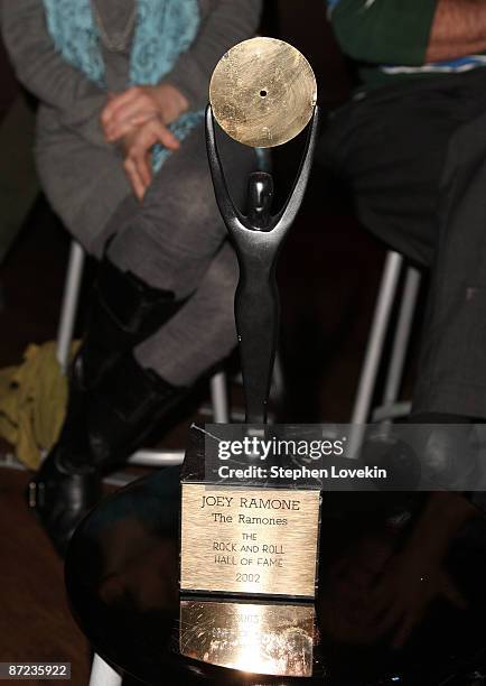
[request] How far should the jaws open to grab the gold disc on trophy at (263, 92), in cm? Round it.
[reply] 7 centimetres
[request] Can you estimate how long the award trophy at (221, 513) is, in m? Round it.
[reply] 0.45 metres
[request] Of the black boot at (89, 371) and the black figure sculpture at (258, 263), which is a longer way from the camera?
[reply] the black boot
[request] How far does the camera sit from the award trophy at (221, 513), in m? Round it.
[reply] 1.17 metres
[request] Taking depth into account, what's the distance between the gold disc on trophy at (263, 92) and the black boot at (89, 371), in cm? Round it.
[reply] 63 centimetres
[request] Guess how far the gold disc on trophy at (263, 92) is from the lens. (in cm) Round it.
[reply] 112 centimetres
